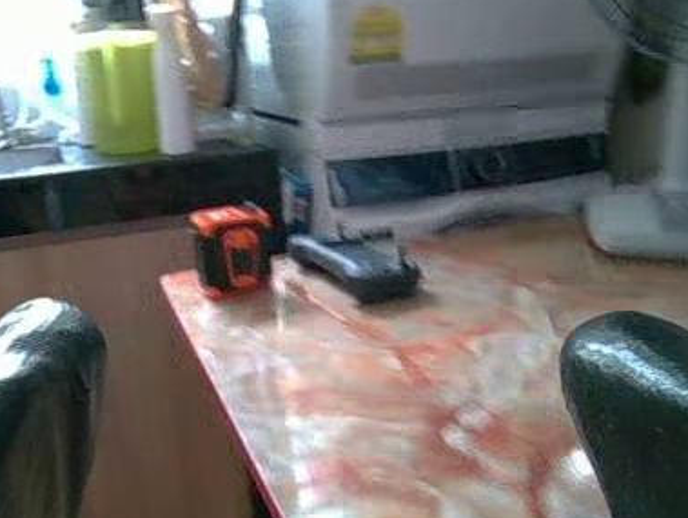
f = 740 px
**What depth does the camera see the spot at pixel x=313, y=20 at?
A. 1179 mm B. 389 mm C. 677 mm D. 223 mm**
A. 1179 mm

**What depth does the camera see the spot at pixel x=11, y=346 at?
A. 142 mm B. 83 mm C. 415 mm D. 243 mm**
B. 83 mm

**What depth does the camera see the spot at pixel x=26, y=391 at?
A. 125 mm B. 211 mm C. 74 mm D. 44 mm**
C. 74 mm

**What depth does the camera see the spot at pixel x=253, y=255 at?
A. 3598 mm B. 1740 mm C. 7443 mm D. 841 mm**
D. 841 mm

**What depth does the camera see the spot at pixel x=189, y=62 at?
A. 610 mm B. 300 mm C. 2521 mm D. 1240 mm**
D. 1240 mm

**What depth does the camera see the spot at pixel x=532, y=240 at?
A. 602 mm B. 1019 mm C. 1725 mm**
B. 1019 mm

